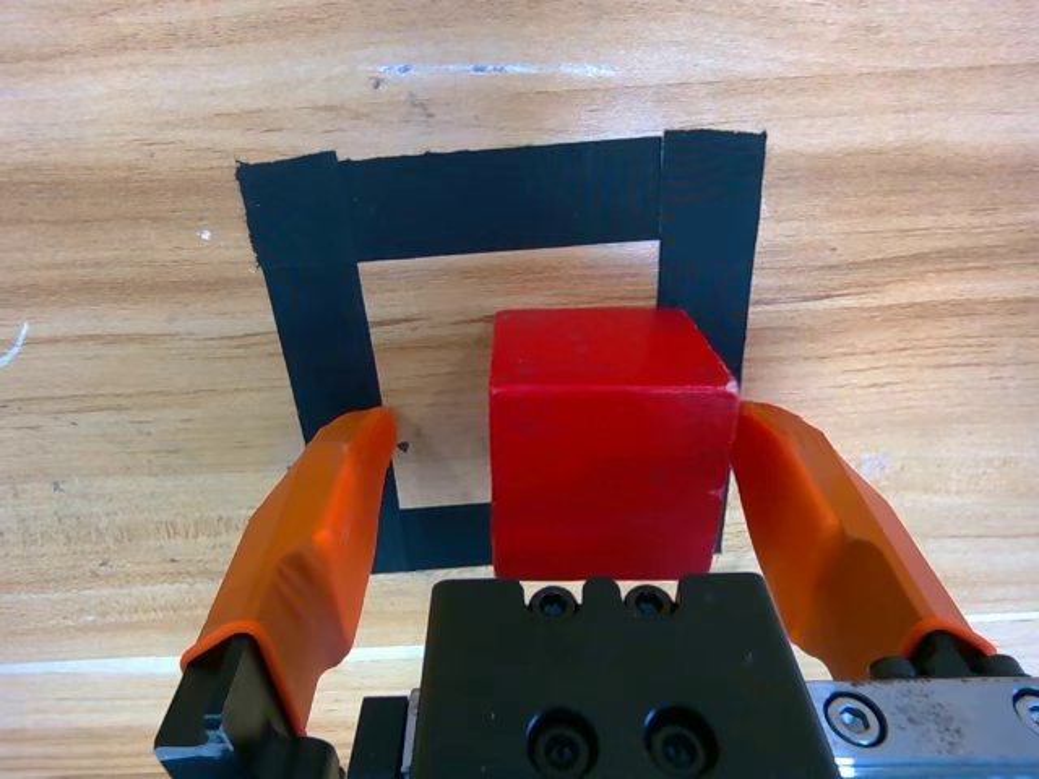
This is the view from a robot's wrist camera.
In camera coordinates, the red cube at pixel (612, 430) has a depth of 10.1 cm.
